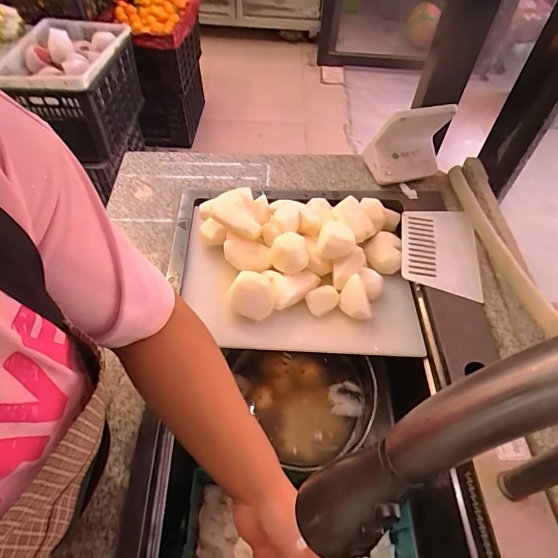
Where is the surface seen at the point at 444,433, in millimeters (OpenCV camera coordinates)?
(69, 64, 169)

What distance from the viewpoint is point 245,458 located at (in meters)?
0.382

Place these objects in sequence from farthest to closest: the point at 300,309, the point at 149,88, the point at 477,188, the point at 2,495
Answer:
the point at 149,88
the point at 477,188
the point at 300,309
the point at 2,495

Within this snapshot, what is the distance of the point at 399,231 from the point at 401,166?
0.128 meters

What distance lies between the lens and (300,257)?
0.609 meters

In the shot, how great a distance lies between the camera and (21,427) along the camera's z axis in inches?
9.95

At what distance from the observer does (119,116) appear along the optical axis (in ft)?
6.207

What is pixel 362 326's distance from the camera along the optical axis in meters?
0.628

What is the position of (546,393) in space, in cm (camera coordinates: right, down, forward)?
(9.5, 4.1, 14.4)

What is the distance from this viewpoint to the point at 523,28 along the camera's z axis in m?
2.246

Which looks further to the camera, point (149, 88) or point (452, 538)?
point (149, 88)

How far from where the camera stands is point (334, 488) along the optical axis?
0.776 feet

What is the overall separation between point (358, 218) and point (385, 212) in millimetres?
81

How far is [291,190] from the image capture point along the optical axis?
2.541 feet

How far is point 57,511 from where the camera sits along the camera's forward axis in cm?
29.6

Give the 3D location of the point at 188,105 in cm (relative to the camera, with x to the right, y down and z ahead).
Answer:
(-49.9, -95.6, 223.7)

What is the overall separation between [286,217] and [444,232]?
0.281 meters

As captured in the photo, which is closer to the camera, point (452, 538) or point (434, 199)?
point (452, 538)

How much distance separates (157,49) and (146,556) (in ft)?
6.545

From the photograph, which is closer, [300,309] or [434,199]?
[300,309]

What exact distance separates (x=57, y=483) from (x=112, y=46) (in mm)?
1843

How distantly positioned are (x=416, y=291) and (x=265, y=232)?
26.4 cm

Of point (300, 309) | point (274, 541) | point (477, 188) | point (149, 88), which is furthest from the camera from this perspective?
point (149, 88)
